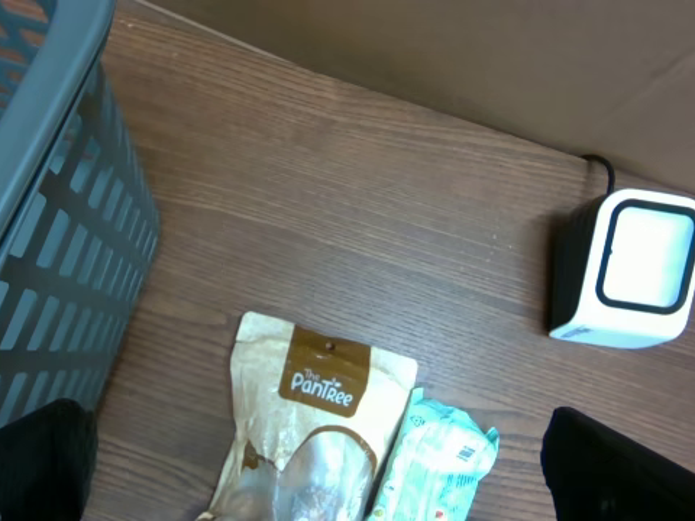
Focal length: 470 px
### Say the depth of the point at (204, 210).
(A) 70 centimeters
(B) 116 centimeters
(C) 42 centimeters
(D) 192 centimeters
C

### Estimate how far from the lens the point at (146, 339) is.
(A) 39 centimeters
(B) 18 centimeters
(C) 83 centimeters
A

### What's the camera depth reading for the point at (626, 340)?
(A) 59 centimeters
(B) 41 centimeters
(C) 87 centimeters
B

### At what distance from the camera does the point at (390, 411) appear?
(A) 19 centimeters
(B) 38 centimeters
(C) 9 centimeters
B

